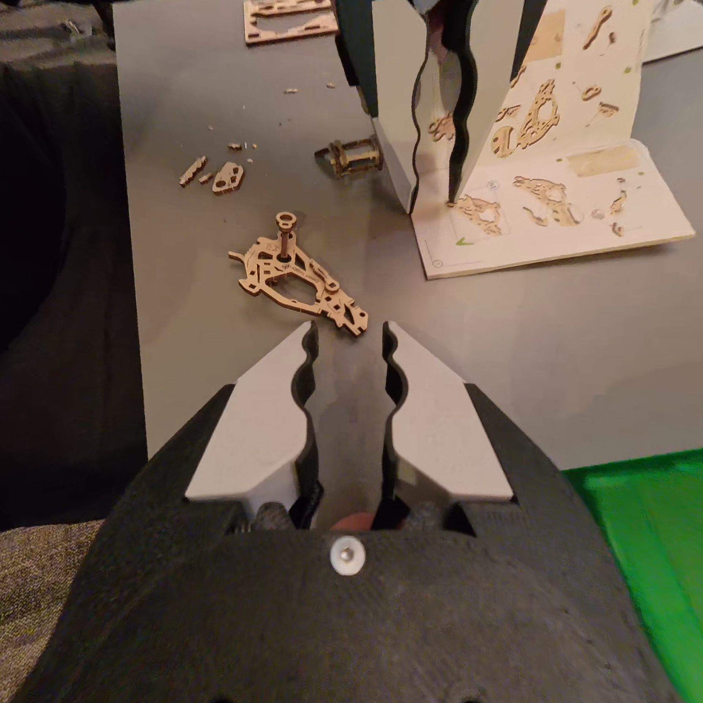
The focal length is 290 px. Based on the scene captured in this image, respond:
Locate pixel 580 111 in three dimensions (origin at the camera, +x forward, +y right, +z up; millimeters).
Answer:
(207, 160, 168)

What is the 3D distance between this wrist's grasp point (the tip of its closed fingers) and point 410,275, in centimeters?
6.6

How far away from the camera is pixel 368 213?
21.4 cm

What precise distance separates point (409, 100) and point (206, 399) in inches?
7.65

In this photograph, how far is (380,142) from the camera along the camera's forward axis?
16.9cm

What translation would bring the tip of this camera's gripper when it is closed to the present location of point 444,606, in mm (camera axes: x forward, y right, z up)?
(-109, 13, -53)

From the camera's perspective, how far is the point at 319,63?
29.0 cm

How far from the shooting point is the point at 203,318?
7.41 inches

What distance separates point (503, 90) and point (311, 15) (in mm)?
314

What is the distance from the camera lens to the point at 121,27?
0.336 m

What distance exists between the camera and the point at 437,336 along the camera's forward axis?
17.6cm

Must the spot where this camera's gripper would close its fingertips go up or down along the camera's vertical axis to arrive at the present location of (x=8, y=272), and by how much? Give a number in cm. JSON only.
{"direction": "up", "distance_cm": 3.8}

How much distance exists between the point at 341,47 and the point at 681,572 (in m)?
0.271

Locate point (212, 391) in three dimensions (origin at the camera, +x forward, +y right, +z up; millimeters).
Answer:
(169, -80, -23)

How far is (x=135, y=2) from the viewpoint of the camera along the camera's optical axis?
35.9cm

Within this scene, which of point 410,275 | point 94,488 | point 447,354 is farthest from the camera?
point 94,488

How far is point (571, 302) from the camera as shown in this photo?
179mm

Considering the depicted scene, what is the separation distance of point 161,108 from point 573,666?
0.412 metres

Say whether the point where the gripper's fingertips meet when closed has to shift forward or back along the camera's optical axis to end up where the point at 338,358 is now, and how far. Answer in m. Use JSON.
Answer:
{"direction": "forward", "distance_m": 0.021}

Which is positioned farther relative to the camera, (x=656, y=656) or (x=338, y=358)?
(x=338, y=358)

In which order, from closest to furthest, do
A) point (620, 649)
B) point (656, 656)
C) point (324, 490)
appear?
1. point (620, 649)
2. point (656, 656)
3. point (324, 490)

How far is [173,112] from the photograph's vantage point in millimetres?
272

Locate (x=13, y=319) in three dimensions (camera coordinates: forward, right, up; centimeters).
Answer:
(19.9, -22.8, 2.2)

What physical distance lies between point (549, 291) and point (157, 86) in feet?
1.306

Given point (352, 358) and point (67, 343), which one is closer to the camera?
point (352, 358)

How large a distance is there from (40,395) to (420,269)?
0.267 metres

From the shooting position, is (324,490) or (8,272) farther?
(8,272)
